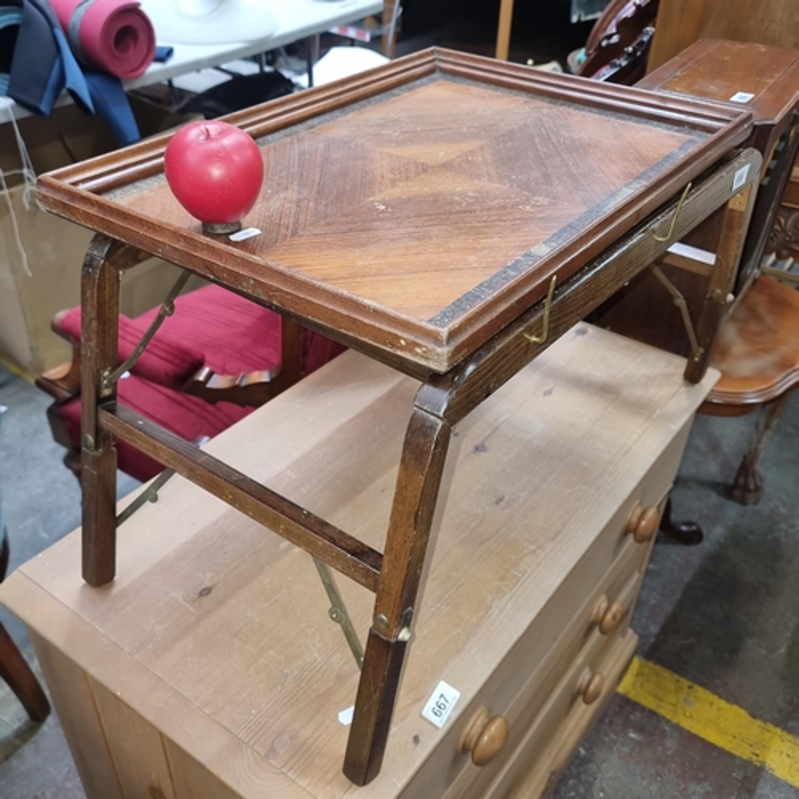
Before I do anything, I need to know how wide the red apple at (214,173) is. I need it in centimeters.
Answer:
8.8 centimeters
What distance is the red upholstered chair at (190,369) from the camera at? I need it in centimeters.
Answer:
153.9 centimeters
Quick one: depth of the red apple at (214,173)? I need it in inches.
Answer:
36.8 inches
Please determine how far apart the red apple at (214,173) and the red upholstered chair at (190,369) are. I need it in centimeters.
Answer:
63.2 centimeters
